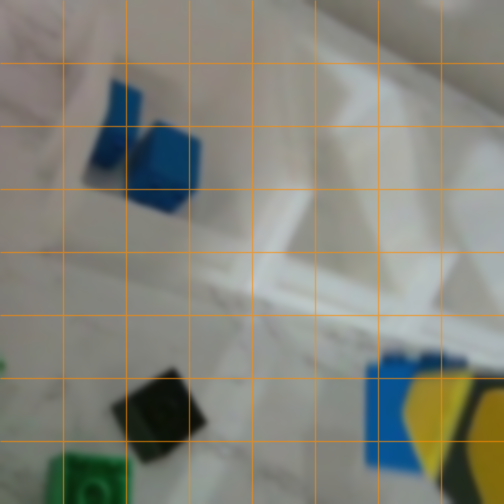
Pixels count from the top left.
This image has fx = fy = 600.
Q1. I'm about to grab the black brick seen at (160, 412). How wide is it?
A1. 4 cm

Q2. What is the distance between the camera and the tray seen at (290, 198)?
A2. 31 cm

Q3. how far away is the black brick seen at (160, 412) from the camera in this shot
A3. 28 cm

